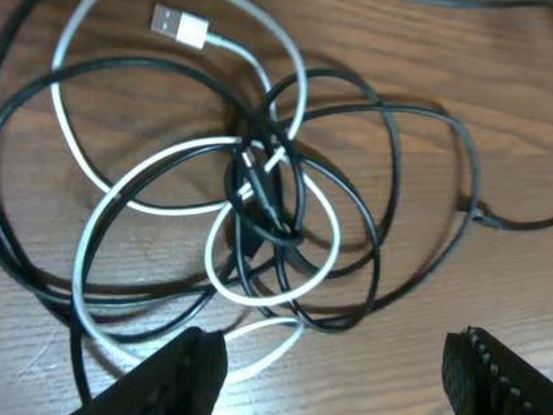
Question: does the spot at (370,107) sit further than 120mm away from the lens
Answer: yes

Question: Is it the case that the spot at (496,264) lies farther from the camera than the spot at (244,38)?
Answer: yes

Question: Let me know the depth of the spot at (279,146).
Answer: approx. 227mm

Question: How far apart, point to point, are the spot at (279,146) and the spot at (244,38)?
Answer: approx. 63mm

